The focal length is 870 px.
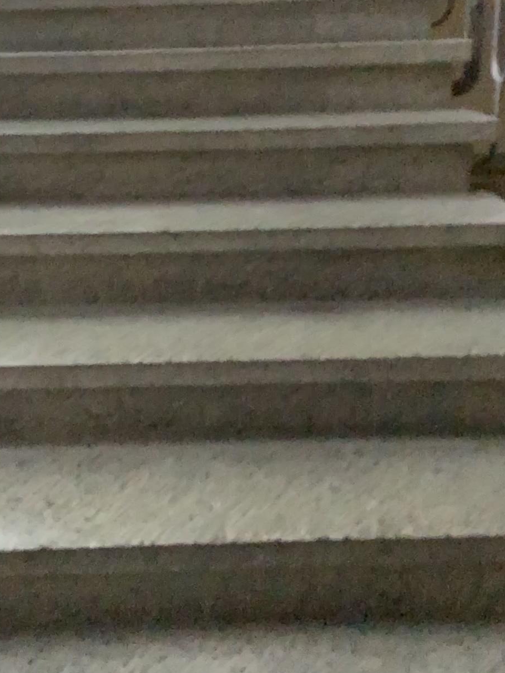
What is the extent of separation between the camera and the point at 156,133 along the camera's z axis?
1.97 meters

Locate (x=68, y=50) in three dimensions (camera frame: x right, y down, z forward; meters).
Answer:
(-0.50, -0.79, 2.35)

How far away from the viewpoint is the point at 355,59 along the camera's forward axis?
214 cm

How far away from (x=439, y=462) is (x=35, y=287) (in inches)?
33.7

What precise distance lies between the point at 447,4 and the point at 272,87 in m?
0.55

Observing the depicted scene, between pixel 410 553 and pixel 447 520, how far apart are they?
0.25 feet

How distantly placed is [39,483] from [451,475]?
656 millimetres

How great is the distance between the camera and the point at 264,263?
67.8 inches

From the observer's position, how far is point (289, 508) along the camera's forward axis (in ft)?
4.29

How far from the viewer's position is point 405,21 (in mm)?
2327

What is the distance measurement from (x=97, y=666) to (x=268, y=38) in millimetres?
1714

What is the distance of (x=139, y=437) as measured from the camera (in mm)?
1512

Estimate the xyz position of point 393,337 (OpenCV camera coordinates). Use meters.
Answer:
(0.25, 0.00, 1.55)

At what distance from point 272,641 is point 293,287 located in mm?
717

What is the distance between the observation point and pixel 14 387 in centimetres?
145

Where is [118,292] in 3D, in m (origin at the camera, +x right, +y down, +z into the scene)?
(-0.27, -0.09, 1.74)

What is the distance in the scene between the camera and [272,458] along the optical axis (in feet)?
4.77

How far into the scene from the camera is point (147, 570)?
1.25 m
